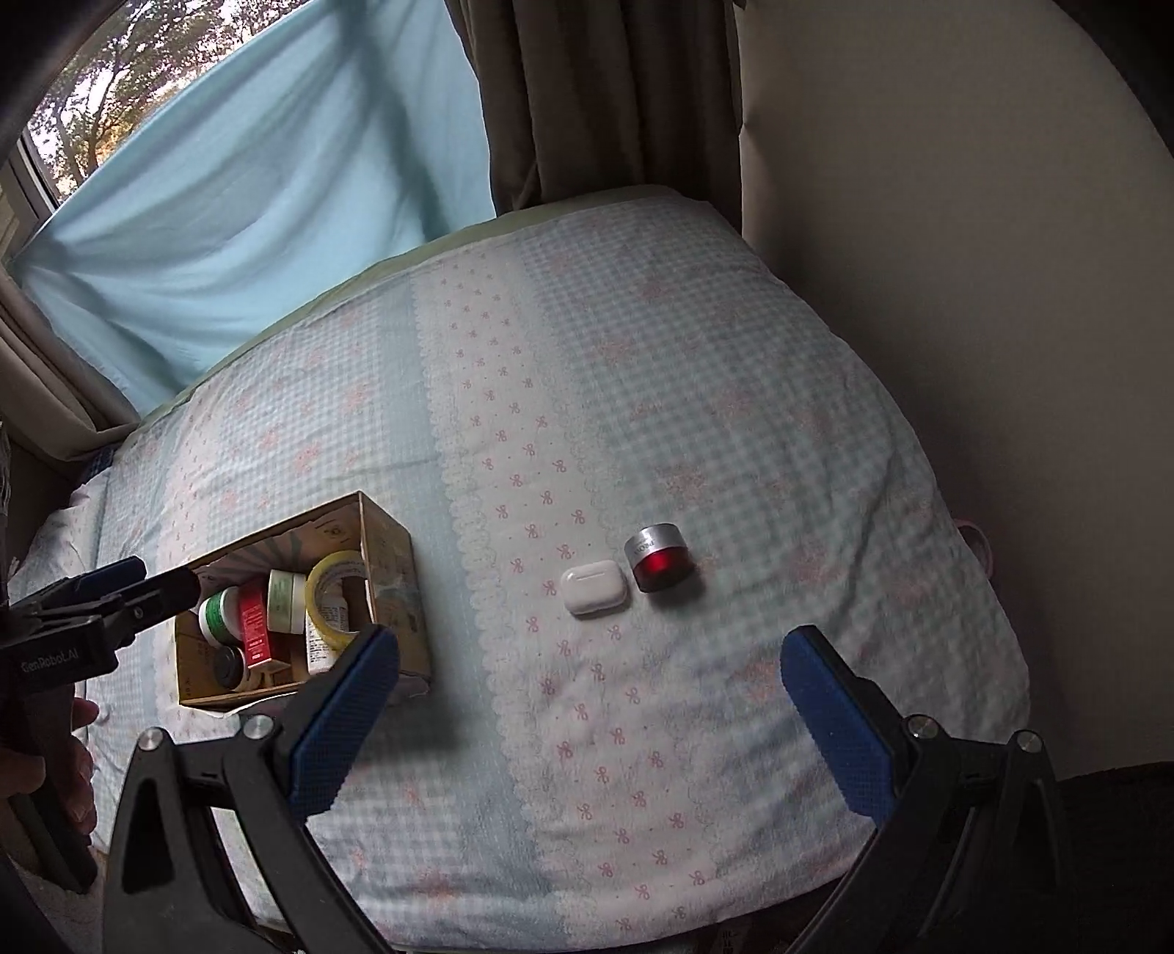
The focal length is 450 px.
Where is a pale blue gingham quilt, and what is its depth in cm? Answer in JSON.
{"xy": [660, 410], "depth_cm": 48.2}
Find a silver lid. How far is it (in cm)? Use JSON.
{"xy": [653, 537], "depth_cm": 38.2}
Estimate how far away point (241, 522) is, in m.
0.512
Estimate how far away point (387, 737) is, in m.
0.371
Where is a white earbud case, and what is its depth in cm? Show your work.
Pixel: (593, 587)
Edge pixels: (561, 596), (626, 581)
Span in pixels = √((626 − 561)² + (596 − 581)²) = 67 px
Physical span ≈ 6.1 cm
Distance from the camera = focal length × physical span / span in pixels = 450 × 6.1 / 67 = 41.0 cm
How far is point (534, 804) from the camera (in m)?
0.330
